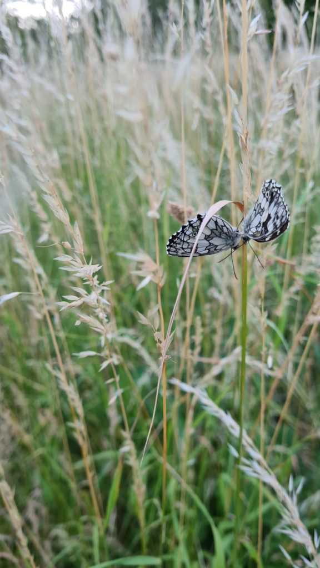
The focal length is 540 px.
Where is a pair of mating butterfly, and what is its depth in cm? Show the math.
Position in the image: (229, 235)
Opposite edges: (166, 252), (286, 207)
Apparent size = √((286 - 166)² + (252 - 207)²) = 128 px
Real size ≈ 5.2 cm
Depth = focal length · real size / apparent size = 540 · 5.2 / 128 = 21.9 cm
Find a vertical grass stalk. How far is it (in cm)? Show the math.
Position in the image: (241, 394)
Opposite edges: (234, 564), (246, 248)
Apparent size = √((246 - 234)² + (564 - 248)²) = 316 px
Real size ≈ 13.8 cm
Depth = focal length · real size / apparent size = 540 · 13.8 / 316 = 23.6 cm
